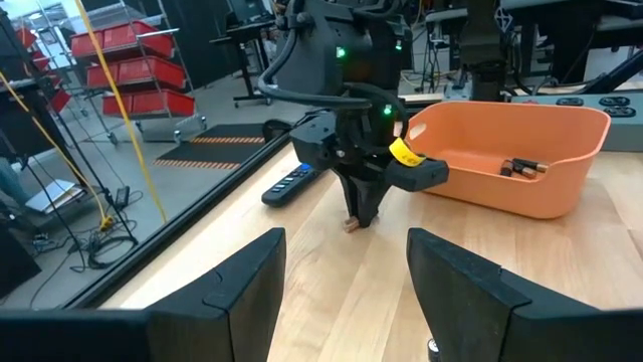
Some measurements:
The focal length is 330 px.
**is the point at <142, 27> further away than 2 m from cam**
Yes

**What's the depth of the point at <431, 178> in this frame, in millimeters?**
303 mm

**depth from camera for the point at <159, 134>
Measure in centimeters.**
399 cm

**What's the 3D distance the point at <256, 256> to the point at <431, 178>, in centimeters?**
25 cm

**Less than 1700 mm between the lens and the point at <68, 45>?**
No

